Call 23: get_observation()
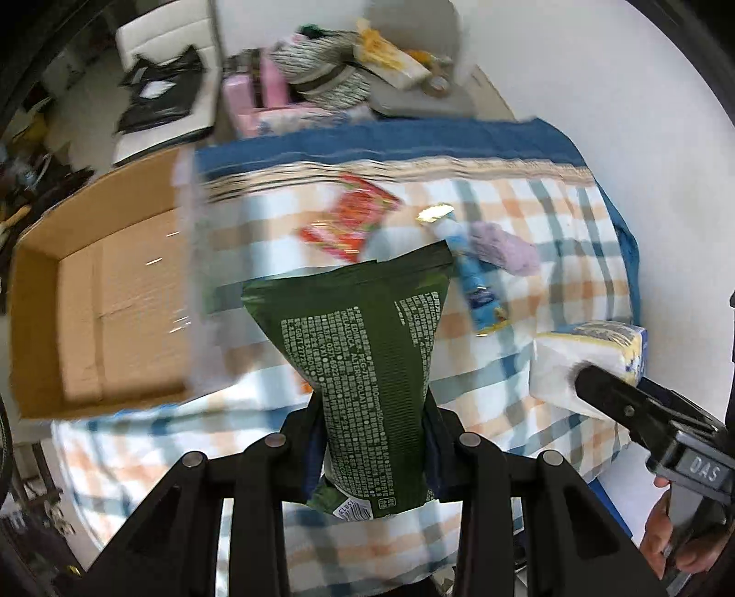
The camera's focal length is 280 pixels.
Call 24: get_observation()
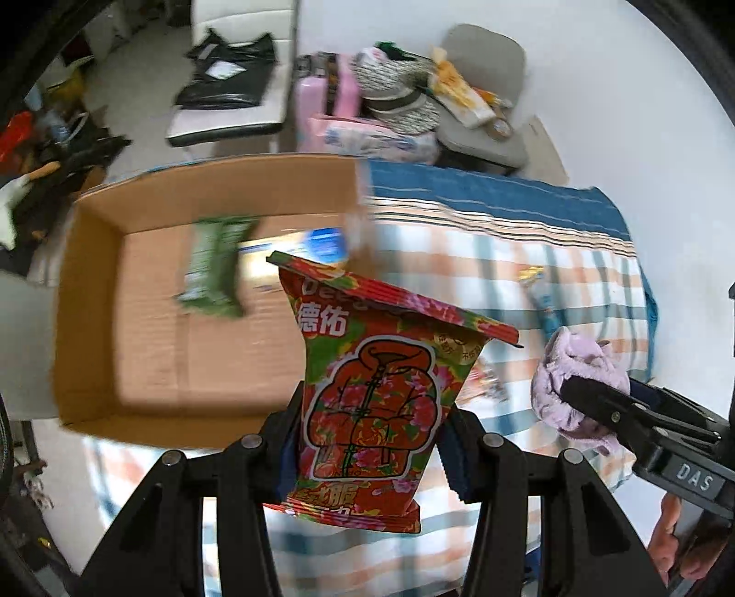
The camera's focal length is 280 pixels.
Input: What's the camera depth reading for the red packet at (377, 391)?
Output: approx. 8.7 cm
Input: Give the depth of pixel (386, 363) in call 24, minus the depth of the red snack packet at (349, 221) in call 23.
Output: -21.5 cm
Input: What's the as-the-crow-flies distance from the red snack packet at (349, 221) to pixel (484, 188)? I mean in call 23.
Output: approx. 21.2 cm
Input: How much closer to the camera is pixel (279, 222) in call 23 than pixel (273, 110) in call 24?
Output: 38.0 cm
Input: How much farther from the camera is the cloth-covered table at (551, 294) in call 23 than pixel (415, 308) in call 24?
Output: 27.9 cm
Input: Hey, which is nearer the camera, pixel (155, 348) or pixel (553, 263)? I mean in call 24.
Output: pixel (155, 348)
